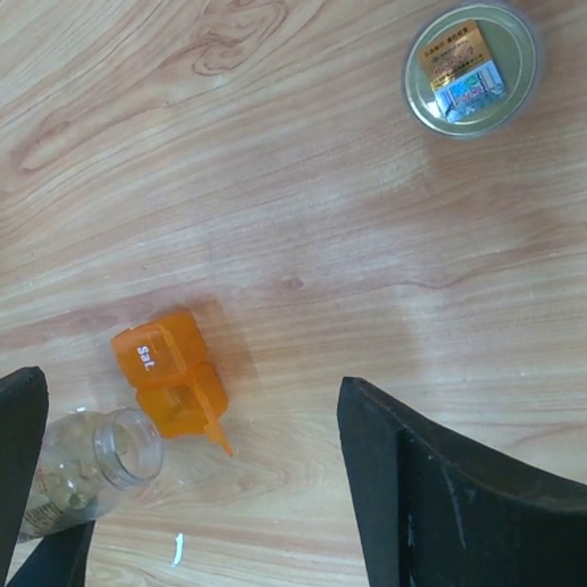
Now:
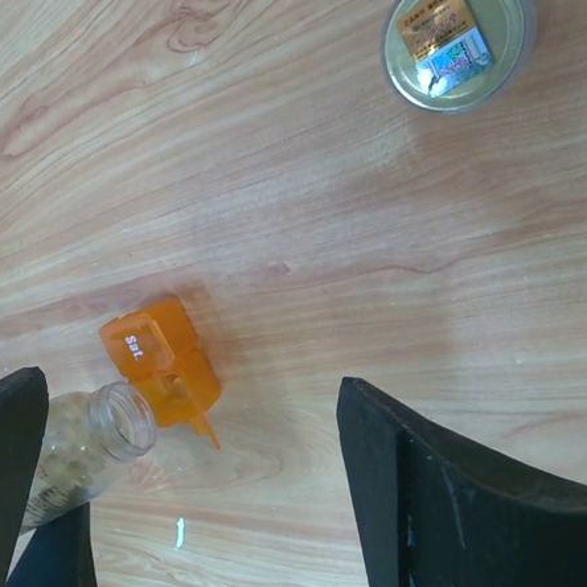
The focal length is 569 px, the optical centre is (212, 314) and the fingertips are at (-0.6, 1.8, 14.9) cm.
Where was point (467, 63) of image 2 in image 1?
[483, 92]
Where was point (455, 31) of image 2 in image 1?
[472, 62]
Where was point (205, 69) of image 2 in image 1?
[228, 91]
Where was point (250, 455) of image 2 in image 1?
[255, 468]
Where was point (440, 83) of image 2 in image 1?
[457, 110]
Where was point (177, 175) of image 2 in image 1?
[196, 191]
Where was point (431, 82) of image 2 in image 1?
[448, 109]
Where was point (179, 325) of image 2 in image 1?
[190, 337]
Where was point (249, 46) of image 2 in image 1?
[272, 72]
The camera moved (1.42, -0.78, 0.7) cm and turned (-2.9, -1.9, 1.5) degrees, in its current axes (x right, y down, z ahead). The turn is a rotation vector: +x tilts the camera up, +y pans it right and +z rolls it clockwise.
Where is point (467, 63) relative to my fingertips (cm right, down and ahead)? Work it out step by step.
Same point in image 1: (483, 92)
Lens distortion: small
Corrected for the turn = (483, 92) rotated by (2.9, 1.9, -1.5) degrees = (506, 46)
Parallax in x = 506 - 467 = 39 px
Pixels from centre = 506 - 212 = 294 px
Depth = (focal length * move right - pixels from centre * move ahead) / parallax = (569 * 1.42 - 294 * 0.7) / 39 = (807.98 - 205.8) / 39 = 602.18 / 39 = 15.4 cm
Right of the camera = (x - centre x) * depth / focal length = (467 - 212) * 15.4 / 569 = 6.9 cm
Down from the camera = (y - centre y) * depth / focal length = (63 - 314) * 15.4 / 569 = -6.8 cm
From the fingertips = (right, down, depth) - fingertips = (6.9, -6.8, 15.4) - (-0.6, 1.8, 14.9) = (7.5, -8.6, 0.5) cm
If I closed now, would that point be between the fingertips? no
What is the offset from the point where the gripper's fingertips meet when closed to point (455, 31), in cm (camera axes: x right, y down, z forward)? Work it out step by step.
Same point in image 1: (472, 62)
Lens distortion: small
Corrected for the turn = (472, 62) rotated by (2.9, 1.9, -1.5) degrees = (495, 15)
Parallax in x = 495 - 455 = 40 px
Pixels from centre = 495 - 212 = 283 px
Depth = (focal length * move right - pixels from centre * move ahead) / parallax = (569 * 1.42 - 283 * 0.7) / 40 = (807.98 - 198.1) / 40 = 609.88 / 40 = 15.2 cm
Right of the camera = (x - centre x) * depth / focal length = (455 - 212) * 15.2 / 569 = 6.5 cm
Down from the camera = (y - centre y) * depth / focal length = (31 - 314) * 15.2 / 569 = -7.6 cm
From the fingertips = (right, down, depth) - fingertips = (6.5, -7.6, 15.2) - (-0.6, 1.8, 14.9) = (7.1, -9.4, 0.3) cm
If I closed now, would that point be between the fingertips? no
